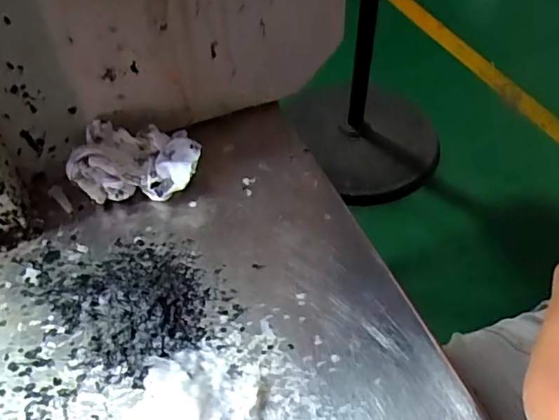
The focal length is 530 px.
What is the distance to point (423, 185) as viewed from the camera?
1.237 metres

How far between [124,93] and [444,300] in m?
1.070

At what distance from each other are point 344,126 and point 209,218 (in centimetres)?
100.9

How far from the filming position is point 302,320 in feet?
0.774

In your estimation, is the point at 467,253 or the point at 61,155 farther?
the point at 467,253

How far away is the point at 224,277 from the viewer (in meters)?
0.250

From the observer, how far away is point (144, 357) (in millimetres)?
225

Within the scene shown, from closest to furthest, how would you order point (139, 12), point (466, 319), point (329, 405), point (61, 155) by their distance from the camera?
point (329, 405) < point (139, 12) < point (61, 155) < point (466, 319)

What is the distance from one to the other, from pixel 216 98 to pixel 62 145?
0.089 m

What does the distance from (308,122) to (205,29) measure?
932 millimetres

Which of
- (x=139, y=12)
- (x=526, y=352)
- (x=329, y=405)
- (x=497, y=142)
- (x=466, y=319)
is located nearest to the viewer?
(x=329, y=405)

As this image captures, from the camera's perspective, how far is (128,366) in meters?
0.225

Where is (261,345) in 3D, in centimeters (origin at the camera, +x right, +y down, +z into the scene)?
(-0.8, 5.9, 22.8)

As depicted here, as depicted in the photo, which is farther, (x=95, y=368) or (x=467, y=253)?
(x=467, y=253)

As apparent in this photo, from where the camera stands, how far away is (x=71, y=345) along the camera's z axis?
231 mm

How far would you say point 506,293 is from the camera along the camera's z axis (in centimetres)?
120.3

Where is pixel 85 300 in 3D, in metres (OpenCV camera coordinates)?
(-0.088, 0.041, 0.240)

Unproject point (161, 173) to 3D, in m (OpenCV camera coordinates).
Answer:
(-0.061, -0.019, 0.273)

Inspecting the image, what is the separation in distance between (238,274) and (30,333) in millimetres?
96

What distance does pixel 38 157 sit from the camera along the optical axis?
0.941ft

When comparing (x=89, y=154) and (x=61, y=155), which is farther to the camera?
(x=61, y=155)

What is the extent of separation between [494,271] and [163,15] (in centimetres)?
114.0

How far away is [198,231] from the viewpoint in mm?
268
